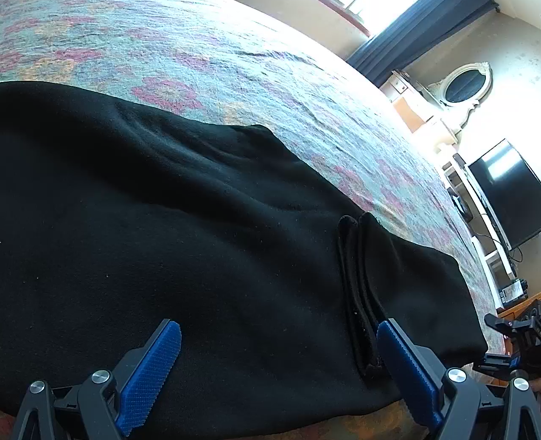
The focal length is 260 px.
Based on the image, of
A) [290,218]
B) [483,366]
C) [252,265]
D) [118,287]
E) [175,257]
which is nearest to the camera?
[118,287]

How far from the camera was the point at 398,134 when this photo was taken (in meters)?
0.877

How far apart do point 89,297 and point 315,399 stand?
0.142m

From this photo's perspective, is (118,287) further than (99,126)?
No

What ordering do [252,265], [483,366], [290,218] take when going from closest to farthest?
[252,265]
[290,218]
[483,366]

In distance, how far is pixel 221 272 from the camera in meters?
0.146

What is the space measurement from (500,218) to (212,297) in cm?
219.2

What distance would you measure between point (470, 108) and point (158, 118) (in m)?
3.099

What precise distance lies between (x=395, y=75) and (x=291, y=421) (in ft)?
11.421

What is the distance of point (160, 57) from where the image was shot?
11.23 inches

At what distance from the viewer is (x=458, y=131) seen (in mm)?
2120

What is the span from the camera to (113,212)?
136mm

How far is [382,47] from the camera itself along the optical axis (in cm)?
244.5

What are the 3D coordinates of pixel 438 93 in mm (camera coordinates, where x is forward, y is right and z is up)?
(2399, 1979, 1601)

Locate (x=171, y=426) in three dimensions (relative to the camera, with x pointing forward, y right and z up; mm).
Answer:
(89, -49, -96)

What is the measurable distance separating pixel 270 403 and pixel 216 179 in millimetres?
148

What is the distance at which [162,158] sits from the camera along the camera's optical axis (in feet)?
0.524

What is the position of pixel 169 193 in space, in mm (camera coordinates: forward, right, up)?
(159, -65, 18)

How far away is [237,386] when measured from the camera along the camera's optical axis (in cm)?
11.7

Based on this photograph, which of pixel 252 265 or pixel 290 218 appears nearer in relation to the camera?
pixel 252 265

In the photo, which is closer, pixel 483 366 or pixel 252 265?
pixel 252 265

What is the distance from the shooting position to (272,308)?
152 millimetres

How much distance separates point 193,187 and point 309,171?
0.128m
